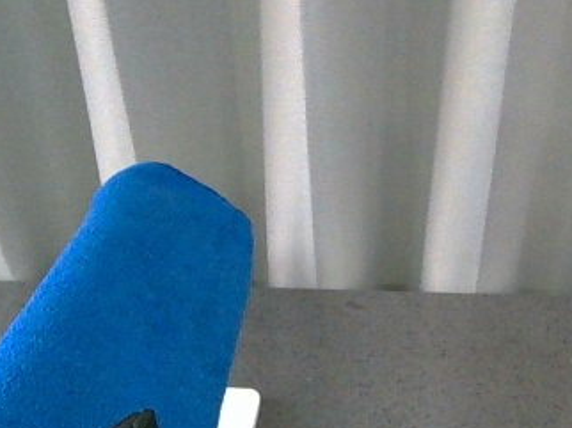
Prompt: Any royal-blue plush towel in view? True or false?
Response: True.

